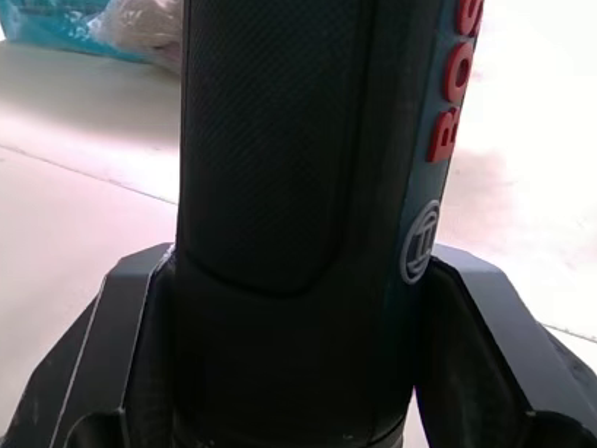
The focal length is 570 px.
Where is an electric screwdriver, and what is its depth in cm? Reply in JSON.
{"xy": [334, 5], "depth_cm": 5.6}
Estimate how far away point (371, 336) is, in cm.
7.1
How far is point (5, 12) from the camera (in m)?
0.62
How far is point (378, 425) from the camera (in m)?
0.08
